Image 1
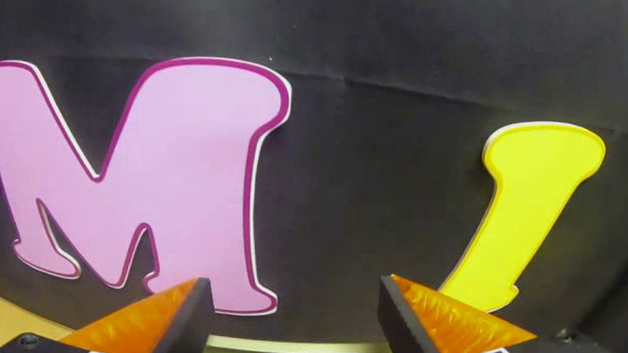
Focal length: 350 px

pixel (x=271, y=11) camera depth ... 208 millimeters
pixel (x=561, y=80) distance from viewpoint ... 233 millimeters
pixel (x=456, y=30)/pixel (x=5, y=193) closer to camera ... pixel (x=456, y=30)
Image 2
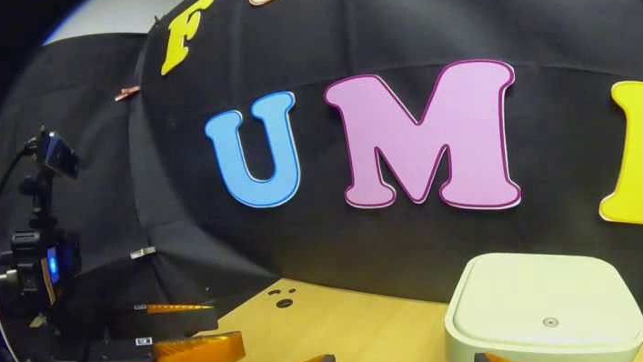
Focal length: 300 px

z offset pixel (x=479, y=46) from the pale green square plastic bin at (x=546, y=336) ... 236 millimeters
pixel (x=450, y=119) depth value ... 445 millimeters
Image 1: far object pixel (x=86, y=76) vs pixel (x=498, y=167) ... pixel (x=498, y=167)
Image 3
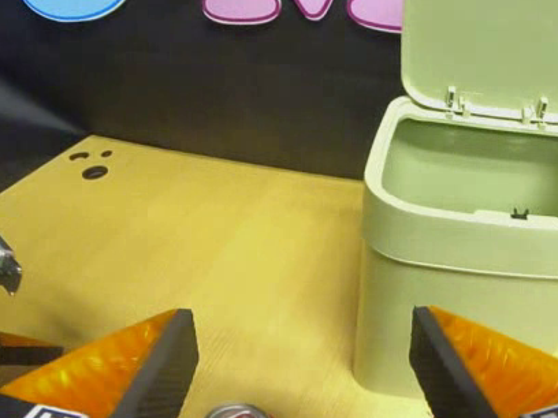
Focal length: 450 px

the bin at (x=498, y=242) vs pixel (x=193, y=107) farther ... pixel (x=193, y=107)
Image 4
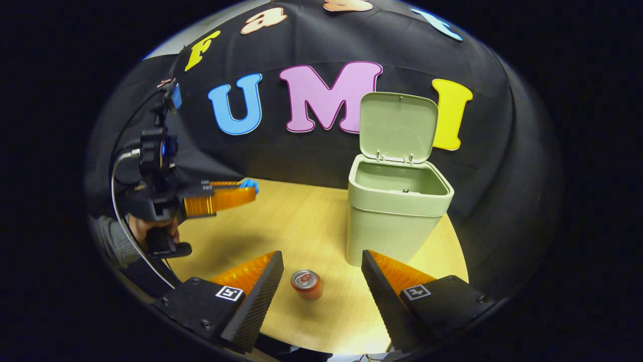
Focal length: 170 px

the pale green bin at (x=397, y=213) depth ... 238 millimeters
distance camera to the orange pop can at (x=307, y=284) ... 240 millimeters
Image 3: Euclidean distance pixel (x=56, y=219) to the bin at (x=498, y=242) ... 681 millimeters
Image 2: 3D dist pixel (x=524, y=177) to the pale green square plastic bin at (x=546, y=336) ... 339 millimeters
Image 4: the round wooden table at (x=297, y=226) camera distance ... 543 millimeters
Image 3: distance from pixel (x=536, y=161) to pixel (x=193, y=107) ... 537 millimeters
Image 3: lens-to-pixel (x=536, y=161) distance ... 386 millimeters
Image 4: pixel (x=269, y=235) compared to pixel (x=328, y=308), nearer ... pixel (x=328, y=308)
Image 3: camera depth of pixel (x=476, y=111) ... 363 millimeters
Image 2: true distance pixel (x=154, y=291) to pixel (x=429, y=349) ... 840 millimeters
